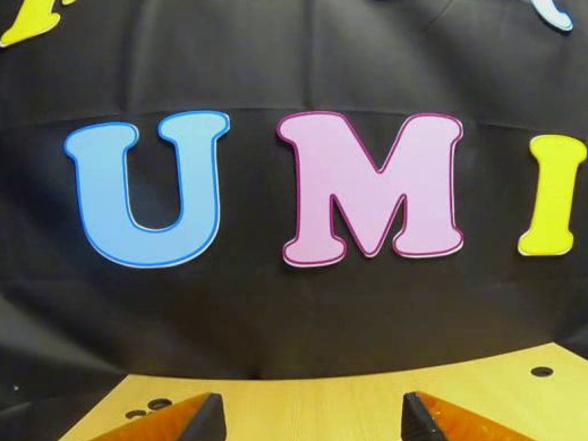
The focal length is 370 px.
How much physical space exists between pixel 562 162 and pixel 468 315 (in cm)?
44.6

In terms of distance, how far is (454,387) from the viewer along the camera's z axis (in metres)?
0.61

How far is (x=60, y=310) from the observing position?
634 mm

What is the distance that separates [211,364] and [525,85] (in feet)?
3.14

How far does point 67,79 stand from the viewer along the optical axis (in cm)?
58.3

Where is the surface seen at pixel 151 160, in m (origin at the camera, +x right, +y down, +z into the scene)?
(-0.260, -0.126, 0.618)

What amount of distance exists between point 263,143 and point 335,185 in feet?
0.51

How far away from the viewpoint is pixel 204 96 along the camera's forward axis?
0.61 m

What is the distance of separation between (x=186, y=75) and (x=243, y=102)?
12.7cm

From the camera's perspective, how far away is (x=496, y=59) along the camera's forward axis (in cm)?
61.8

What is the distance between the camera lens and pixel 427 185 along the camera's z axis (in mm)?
644

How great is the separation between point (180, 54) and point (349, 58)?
1.034ft

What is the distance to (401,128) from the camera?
63.2cm

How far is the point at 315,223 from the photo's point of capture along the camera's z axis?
0.65 metres

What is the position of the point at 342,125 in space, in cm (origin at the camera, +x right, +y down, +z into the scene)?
(8.6, -19.6, 63.0)

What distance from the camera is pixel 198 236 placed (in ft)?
2.08

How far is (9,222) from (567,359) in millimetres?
1299

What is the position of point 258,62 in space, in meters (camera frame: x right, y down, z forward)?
(-0.068, -0.327, 0.606)
